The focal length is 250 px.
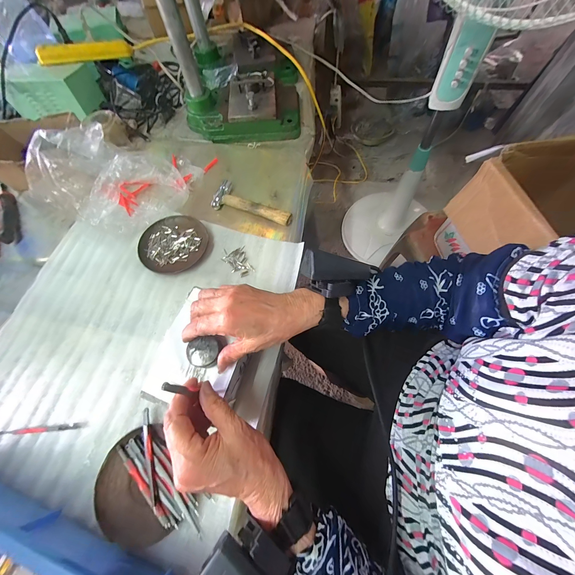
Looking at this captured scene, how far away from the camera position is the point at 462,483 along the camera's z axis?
20.2cm

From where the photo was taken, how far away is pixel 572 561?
14.1 cm

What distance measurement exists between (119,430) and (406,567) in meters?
0.371

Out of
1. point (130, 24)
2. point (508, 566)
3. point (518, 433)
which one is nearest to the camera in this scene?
point (508, 566)

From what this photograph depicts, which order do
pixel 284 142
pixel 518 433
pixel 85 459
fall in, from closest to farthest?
pixel 518 433 → pixel 85 459 → pixel 284 142

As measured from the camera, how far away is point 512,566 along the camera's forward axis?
0.497 feet

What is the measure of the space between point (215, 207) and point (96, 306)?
257 mm

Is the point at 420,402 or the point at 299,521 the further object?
the point at 420,402

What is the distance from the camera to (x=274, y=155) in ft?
1.738

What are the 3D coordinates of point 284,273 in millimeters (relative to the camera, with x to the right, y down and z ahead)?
(-4, -23, 406)

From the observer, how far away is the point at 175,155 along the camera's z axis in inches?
20.72

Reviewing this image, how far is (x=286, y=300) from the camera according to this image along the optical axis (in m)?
0.273

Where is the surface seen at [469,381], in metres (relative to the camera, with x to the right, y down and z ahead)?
(0.171, 0.088, 0.235)

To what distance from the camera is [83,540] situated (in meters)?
0.265

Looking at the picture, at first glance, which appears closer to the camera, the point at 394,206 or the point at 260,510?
the point at 260,510

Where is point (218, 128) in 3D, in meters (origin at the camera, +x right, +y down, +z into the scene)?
(-0.149, -0.344, 0.541)

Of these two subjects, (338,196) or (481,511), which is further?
(338,196)

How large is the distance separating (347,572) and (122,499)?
0.256 metres

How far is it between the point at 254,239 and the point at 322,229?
0.741m

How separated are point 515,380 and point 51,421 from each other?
0.523 metres

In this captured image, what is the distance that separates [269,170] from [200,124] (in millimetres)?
214

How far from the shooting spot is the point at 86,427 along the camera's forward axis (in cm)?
33.0

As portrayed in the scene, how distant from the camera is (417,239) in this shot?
2.026 ft
